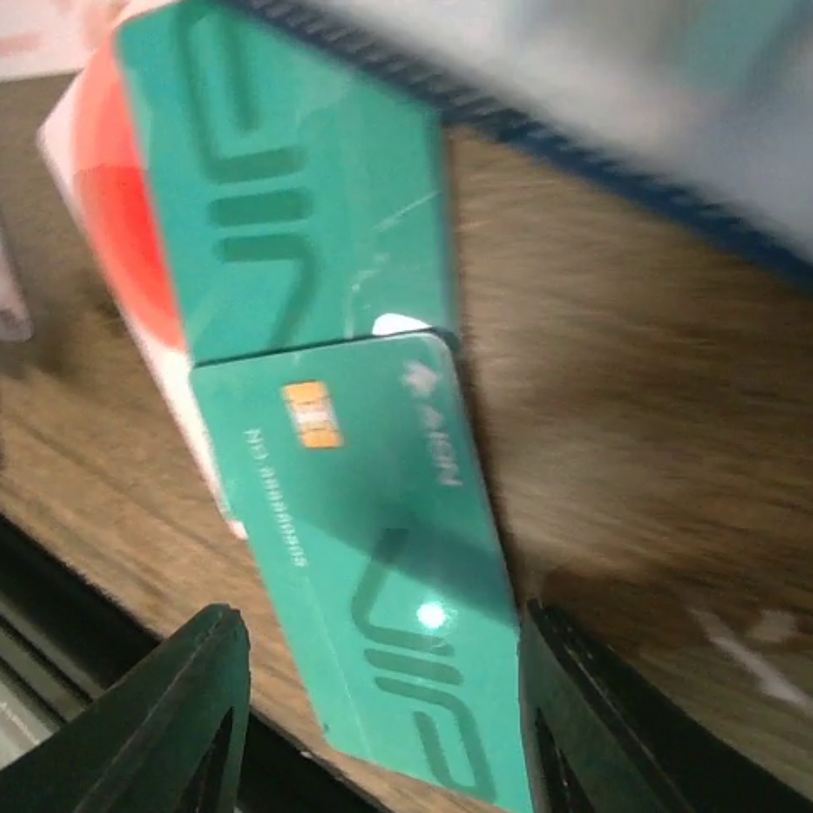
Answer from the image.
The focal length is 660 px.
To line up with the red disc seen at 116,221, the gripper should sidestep left.
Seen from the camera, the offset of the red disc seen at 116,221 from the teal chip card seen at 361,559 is 0.044 meters to the left, 0.059 meters up and 0.007 meters forward.
